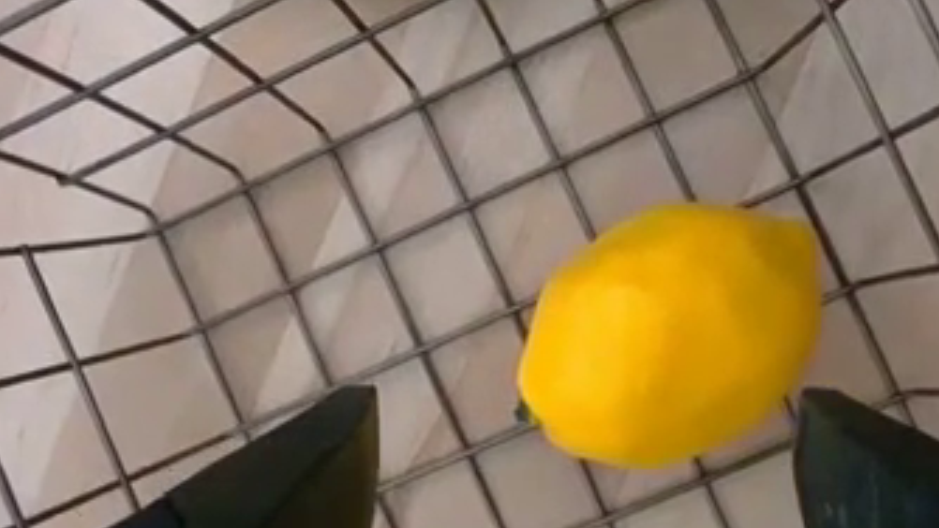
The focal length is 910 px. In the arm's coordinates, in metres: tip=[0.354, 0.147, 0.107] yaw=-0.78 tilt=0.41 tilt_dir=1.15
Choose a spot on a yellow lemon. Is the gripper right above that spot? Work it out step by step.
Yellow lemon: at (673, 338)
Spot straight below the gripper: (623, 370)
Offset right in the picture ≈ 0.010 m
Offset up in the picture ≈ 0.007 m
Picture right, in the arm's axes = (cos(yaw), sin(yaw)) = (cos(-0.78), sin(-0.78)) = (0.711, -0.703)
Picture up, in the arm's axes = (-sin(yaw), cos(yaw)) = (0.703, 0.711)
Move = offset right * picture right + offset up * picture up = 0.010 * (0.711, -0.703) + 0.007 * (0.703, 0.711) = (0.012, -0.002) m
Goal = tip + move = (0.354, 0.147) + (0.012, -0.002) = (0.366, 0.145) m
Distance to move = sqrt(0.012^2 + (-0.002)^2) = 0.012 m
Lined up (within 0.02 m)? 0.012 < 0.02, so yes
